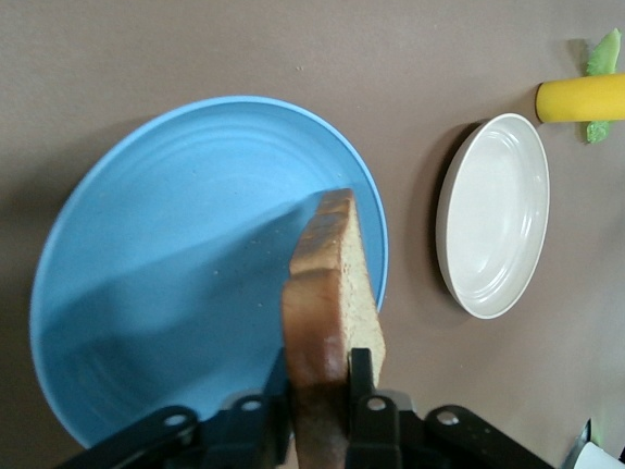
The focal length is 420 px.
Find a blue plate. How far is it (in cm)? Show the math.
Position in the image: (163, 272)
Edges: (35, 369), (356, 151)
Size in the image = sqrt((356 - 35)**2 + (369 - 151)**2) = 388 px
Real size ~ 19.1 cm
Depth = focal length * real size / size in the image = 420 * 19.1 / 388 = 20.7 cm
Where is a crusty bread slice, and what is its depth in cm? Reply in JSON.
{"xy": [329, 310], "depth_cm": 13.0}
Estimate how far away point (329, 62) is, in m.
0.271
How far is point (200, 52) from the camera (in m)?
0.214
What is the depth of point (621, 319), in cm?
87.7
